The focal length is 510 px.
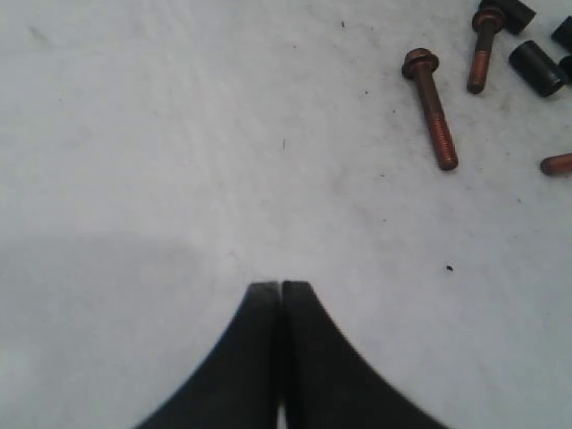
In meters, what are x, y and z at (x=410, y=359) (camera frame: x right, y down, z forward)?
(0.047, 0.055, 0.201)

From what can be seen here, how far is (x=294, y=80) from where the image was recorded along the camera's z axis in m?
0.260

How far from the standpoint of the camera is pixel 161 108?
22.6cm

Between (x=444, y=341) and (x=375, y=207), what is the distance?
0.062 metres

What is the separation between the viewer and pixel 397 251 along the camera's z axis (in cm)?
22.5

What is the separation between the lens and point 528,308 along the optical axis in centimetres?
23.0

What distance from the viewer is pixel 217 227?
205 mm

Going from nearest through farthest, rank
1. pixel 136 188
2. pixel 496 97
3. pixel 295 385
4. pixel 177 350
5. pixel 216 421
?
pixel 216 421 < pixel 295 385 < pixel 177 350 < pixel 136 188 < pixel 496 97

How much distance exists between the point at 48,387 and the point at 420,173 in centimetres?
18.1

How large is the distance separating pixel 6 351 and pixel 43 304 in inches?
0.68

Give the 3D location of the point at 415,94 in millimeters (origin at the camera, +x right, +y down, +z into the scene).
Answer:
(72, -66, 283)

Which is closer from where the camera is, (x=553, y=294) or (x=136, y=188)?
(x=136, y=188)

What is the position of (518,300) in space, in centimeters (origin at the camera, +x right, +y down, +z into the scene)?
(10.1, 3.7, 23.1)

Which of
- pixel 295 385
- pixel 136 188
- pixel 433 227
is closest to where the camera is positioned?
pixel 295 385

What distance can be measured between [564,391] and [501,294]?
1.67 inches

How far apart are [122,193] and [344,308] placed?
0.319ft

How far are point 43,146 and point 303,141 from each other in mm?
111

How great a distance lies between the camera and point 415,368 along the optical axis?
0.657 feet

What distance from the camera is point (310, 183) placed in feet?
0.753

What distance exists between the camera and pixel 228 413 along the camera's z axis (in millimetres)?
70

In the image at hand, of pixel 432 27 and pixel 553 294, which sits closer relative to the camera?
pixel 553 294

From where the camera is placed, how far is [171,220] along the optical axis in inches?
7.88
